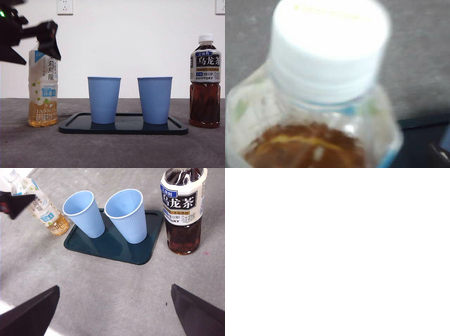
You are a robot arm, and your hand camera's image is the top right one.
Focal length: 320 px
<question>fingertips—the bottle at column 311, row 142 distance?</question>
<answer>approximately 0.2 in</answer>
